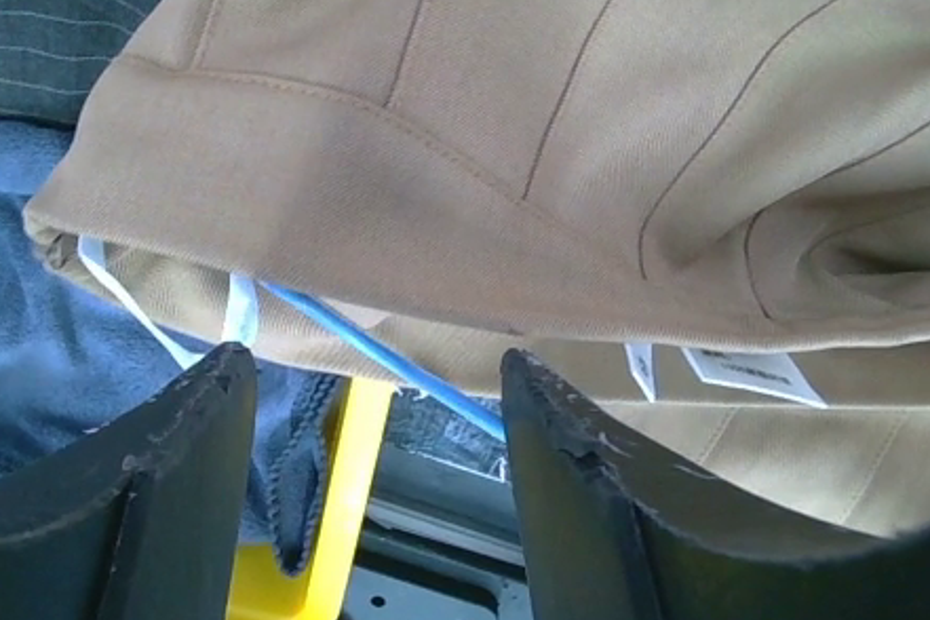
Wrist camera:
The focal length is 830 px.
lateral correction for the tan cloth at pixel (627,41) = right
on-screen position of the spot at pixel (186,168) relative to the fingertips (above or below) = above
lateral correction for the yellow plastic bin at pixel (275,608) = left
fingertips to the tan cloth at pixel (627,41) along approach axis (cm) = 8
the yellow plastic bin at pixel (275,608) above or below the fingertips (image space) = below
